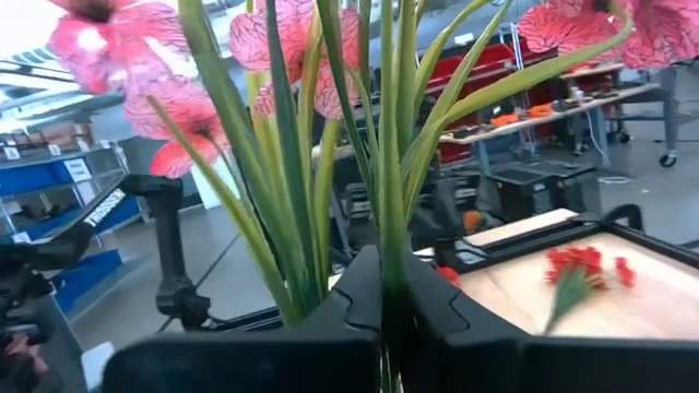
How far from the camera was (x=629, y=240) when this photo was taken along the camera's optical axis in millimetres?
732

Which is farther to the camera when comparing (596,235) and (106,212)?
(596,235)

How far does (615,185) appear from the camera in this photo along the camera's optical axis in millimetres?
3036

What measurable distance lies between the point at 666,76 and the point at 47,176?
5.389 meters

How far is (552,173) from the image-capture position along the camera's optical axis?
227.0cm

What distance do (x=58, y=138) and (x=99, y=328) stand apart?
1.980 meters

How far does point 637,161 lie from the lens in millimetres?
3383

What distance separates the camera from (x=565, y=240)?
802 mm

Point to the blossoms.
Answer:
(120, 60)

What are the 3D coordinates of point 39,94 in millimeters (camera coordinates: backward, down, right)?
(-3762, -1119, -3321)

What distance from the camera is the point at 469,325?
62 millimetres

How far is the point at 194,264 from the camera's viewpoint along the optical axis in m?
3.991

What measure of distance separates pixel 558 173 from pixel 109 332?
12.186 ft

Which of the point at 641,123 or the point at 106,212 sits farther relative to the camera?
the point at 641,123

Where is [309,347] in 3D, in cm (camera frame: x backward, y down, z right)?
(-3.5, 1.5, -0.4)

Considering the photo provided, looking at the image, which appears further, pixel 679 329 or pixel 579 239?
pixel 579 239

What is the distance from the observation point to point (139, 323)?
9.962 feet

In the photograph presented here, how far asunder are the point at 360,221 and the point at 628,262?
56.6 centimetres
